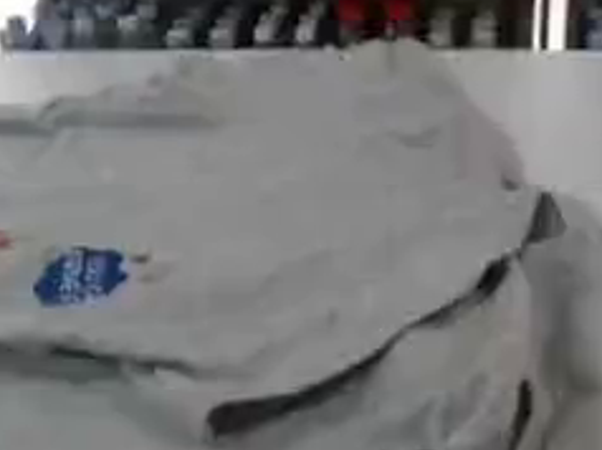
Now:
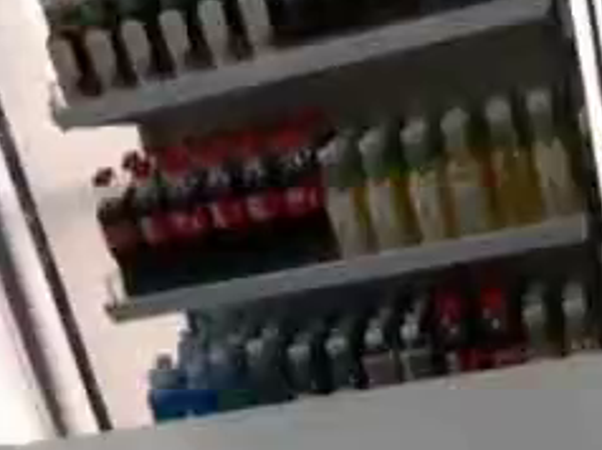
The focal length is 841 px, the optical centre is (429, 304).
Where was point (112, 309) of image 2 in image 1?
out of view
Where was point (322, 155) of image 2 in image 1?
out of view
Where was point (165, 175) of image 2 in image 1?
out of view
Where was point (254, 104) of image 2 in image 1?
out of view
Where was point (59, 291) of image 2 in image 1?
out of view
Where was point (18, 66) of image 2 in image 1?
out of view
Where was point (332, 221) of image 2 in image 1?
out of view
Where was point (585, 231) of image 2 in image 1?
out of view
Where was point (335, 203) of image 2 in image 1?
out of view
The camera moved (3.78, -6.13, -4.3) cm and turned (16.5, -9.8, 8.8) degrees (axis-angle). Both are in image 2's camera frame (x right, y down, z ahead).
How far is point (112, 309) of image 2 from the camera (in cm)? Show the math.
Same point in image 1: out of view, so can't triangulate
Depth by eye ≈ 154.7 cm
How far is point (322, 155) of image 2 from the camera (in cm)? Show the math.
Same point in image 1: out of view, so can't triangulate
Depth by eye ≈ 142.7 cm
